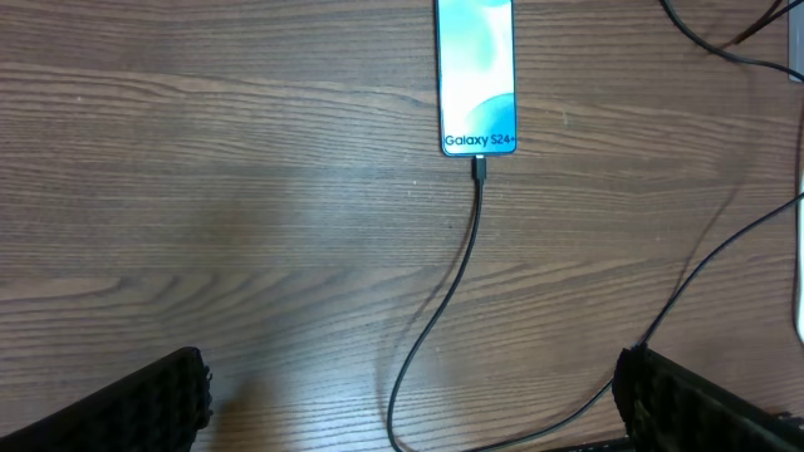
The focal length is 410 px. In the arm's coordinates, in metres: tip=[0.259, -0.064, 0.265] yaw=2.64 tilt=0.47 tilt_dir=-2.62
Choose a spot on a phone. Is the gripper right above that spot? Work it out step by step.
Phone: pixel (472, 20)
Spot straight below the gripper: (321, 245)
Offset right in the picture ~ 0.134 m
Offset up in the picture ~ 0.207 m
Picture right, in the arm's axes = (cos(yaw), sin(yaw)) = (cos(2.64), sin(2.64)) = (-0.877, 0.481)
Picture up, in the arm's axes = (-sin(yaw), cos(yaw)) = (-0.481, -0.877)
Move = offset right * picture right + offset up * picture up = 0.134 * (-0.877, 0.481) + 0.207 * (-0.481, -0.877) = (-0.217, -0.117) m
New position = tip + move = (0.259, -0.064) + (-0.217, -0.117) = (0.042, -0.181) m
Length of the move = sqrt((-0.217)**2 + (-0.117)**2) = 0.247 m
Lined up (within 0.02 m)? 0.247 >= 0.02, so no
